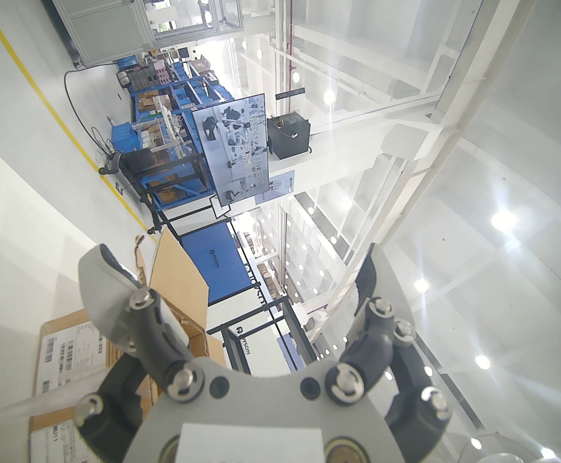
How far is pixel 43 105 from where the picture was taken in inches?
51.58

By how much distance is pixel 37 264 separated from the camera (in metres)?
0.285

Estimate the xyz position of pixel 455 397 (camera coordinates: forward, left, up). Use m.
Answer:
(4.978, -4.325, -4.057)

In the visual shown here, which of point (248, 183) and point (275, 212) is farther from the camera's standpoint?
point (275, 212)

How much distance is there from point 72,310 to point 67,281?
0.175 feet

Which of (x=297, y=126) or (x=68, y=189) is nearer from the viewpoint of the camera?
(x=68, y=189)

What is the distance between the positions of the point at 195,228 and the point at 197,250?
1.395 ft

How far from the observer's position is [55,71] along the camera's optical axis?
1.560 metres

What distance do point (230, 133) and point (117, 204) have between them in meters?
1.457

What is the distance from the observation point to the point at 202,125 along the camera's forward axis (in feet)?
7.437

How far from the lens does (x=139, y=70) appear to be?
3.989 m

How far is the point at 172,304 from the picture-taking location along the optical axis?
1.189 ft

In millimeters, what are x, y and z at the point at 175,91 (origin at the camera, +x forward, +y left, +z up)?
(4407, 2250, 3024)

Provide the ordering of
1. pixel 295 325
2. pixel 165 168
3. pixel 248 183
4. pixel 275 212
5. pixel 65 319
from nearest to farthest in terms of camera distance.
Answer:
pixel 65 319, pixel 295 325, pixel 165 168, pixel 248 183, pixel 275 212

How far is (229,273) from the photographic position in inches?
135.50

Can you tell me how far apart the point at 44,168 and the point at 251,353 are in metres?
2.841

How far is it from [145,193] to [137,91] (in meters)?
3.354

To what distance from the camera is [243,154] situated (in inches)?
108.83

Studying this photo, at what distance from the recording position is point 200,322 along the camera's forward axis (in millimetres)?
504

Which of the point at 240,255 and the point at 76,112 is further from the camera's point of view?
the point at 240,255

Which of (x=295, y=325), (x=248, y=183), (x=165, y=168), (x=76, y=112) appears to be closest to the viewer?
(x=295, y=325)

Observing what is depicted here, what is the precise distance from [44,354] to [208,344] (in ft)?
1.116

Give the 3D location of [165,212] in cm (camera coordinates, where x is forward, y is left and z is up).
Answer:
(318.0, 177.0, 29.8)
